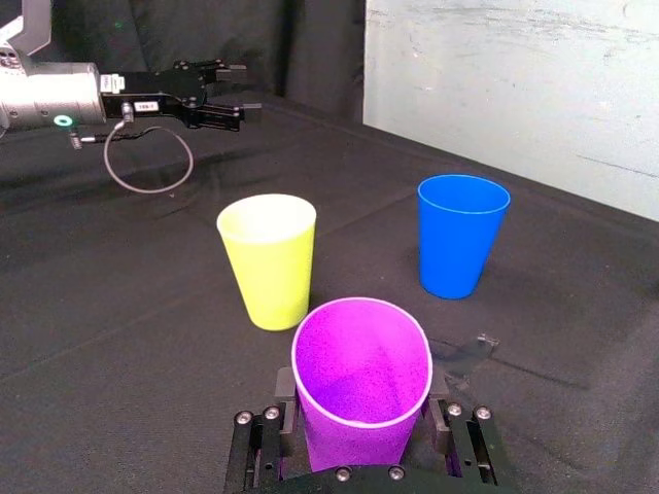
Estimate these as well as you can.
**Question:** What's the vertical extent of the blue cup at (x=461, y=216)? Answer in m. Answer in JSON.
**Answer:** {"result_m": 0.082}

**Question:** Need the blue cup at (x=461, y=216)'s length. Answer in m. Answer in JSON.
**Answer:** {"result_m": 0.095}

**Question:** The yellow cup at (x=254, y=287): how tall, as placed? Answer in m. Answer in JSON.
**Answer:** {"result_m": 0.084}

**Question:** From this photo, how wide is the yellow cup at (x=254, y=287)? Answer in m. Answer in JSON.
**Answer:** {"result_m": 0.054}

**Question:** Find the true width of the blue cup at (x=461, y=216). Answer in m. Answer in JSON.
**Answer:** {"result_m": 0.054}

